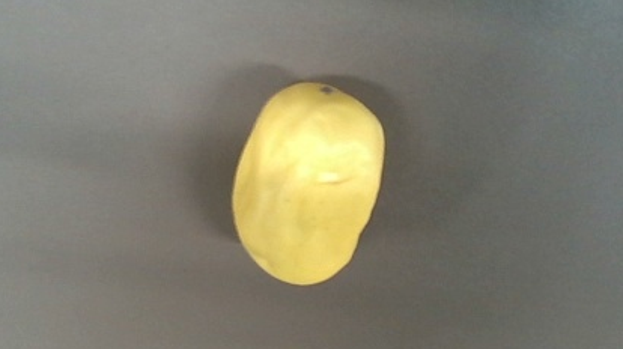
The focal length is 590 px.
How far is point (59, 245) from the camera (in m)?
0.28
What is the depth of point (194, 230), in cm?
28.1
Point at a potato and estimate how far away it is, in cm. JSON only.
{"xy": [312, 160], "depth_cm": 20.2}
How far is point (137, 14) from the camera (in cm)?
23.4
